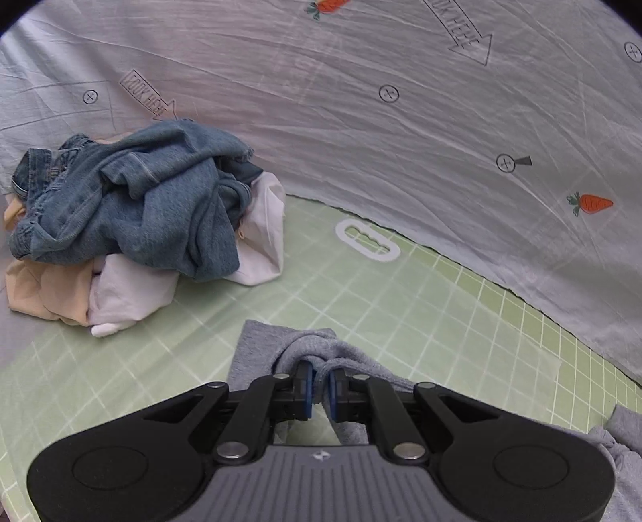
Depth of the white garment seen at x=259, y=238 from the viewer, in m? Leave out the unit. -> 0.342
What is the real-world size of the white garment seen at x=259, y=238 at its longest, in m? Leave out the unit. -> 0.133
